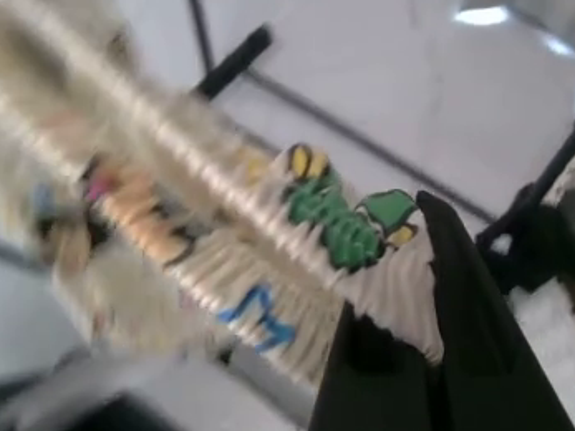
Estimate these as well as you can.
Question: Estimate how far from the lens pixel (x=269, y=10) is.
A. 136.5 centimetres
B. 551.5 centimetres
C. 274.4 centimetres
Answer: A. 136.5 centimetres

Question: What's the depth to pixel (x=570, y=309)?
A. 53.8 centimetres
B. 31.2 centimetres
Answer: A. 53.8 centimetres

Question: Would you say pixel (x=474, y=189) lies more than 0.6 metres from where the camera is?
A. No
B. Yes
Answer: B. Yes

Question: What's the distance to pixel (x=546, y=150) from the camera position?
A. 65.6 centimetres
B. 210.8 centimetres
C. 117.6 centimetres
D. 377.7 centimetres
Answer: C. 117.6 centimetres

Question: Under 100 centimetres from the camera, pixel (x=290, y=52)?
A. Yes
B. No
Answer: B. No

